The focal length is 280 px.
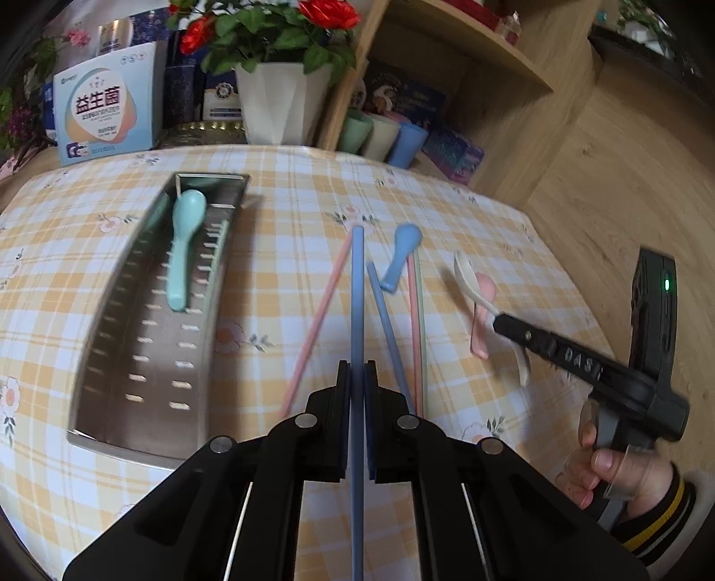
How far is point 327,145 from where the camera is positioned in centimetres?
42.2

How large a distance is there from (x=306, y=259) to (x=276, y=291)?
0.053 meters

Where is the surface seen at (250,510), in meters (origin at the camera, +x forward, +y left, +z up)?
(0.038, 0.020, -0.041)

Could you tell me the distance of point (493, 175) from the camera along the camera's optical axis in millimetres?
580

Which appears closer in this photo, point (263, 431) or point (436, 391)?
point (263, 431)

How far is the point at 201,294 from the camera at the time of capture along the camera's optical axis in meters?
0.209

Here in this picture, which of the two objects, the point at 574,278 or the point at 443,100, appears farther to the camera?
the point at 443,100

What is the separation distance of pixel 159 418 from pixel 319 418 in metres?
0.145

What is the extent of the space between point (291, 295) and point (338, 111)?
33.0 cm

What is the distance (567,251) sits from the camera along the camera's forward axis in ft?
1.675

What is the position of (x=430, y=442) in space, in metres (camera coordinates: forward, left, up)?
(0.062, -0.019, -0.038)

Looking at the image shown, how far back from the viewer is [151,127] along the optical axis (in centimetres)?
35.0

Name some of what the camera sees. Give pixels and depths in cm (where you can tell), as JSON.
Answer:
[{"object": "steel tray", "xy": [111, 322]}, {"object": "white flower pot", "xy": [281, 103], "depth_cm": 34.6}, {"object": "teal spoon", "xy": [183, 241], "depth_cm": 21.4}, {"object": "printed box", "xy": [104, 114]}, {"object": "green chopstick", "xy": [420, 313], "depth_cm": 27.2}, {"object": "blue chopstick", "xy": [357, 286], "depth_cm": 15.2}]

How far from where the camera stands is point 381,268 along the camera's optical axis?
0.299 metres

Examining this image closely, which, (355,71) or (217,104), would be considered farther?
(217,104)

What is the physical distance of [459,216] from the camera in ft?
1.508

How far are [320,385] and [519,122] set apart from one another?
691 mm

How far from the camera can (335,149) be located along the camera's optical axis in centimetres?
46.5
